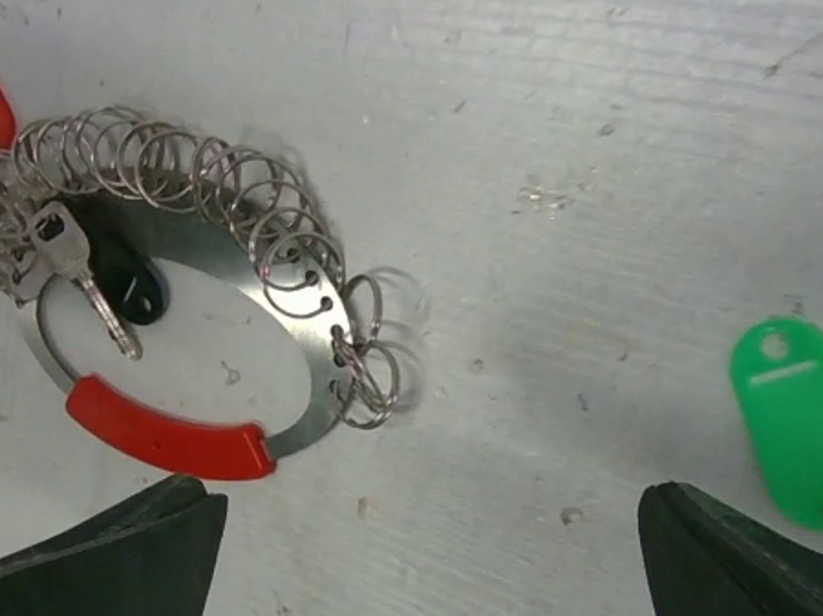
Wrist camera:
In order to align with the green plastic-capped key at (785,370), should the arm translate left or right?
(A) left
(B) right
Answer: B
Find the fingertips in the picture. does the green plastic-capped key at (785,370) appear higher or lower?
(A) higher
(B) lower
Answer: A
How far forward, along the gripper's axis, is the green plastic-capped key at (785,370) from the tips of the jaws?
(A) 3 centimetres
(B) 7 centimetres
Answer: A
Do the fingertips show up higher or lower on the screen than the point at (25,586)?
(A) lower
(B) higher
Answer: B
